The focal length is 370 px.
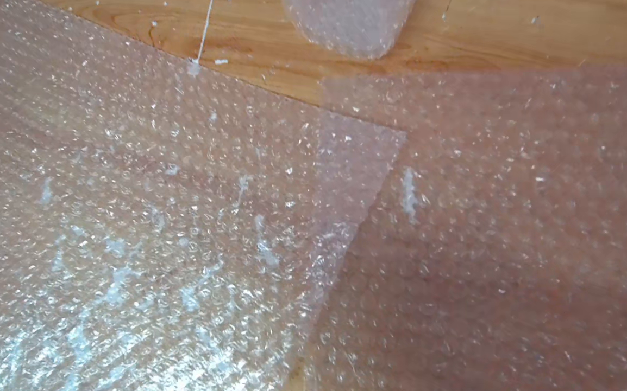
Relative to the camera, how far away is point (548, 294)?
0.651 feet

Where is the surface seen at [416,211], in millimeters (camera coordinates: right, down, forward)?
(57, 10, 220)

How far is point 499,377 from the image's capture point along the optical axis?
7.33 inches

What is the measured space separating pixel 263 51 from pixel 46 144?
0.583 feet

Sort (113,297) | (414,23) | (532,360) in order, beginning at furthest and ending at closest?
(414,23), (113,297), (532,360)

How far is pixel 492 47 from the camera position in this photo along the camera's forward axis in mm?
254

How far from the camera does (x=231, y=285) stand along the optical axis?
21.3cm

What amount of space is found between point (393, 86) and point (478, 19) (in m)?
0.068

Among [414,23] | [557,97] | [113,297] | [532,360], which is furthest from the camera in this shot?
[414,23]

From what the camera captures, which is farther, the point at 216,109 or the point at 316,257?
the point at 216,109

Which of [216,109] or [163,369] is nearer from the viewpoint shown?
[163,369]

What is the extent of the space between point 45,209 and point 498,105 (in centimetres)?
30.6

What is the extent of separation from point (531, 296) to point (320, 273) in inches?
4.22

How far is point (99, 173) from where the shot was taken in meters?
0.249

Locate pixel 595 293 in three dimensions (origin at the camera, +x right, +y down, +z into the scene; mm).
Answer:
(137, 47, 197)

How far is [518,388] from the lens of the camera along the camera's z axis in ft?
0.603

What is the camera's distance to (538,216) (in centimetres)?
21.3

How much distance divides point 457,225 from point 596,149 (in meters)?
0.082

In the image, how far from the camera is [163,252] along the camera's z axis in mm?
224

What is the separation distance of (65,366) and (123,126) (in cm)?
16.0

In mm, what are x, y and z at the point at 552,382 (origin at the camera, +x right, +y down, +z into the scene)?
(113, 84, 184)

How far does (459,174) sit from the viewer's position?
0.739 feet
